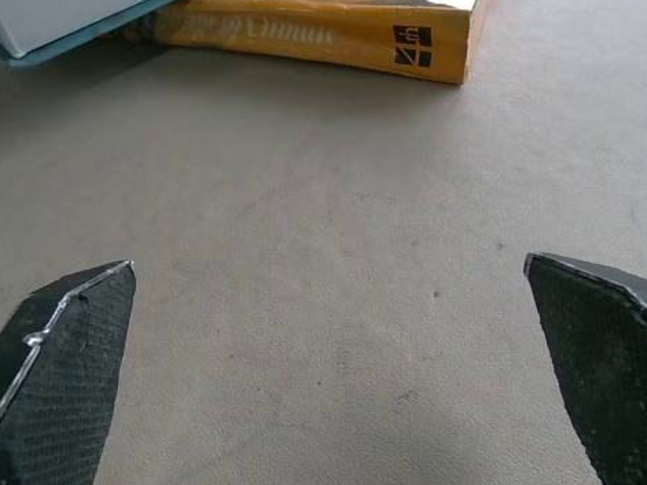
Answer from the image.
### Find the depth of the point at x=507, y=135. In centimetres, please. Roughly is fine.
18 centimetres

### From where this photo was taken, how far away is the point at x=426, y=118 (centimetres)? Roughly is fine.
18 centimetres

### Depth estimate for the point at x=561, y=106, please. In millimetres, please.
185 millimetres

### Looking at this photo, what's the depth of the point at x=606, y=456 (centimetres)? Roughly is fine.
8 centimetres

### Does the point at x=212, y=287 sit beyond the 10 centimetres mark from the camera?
yes

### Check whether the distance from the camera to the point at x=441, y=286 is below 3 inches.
no

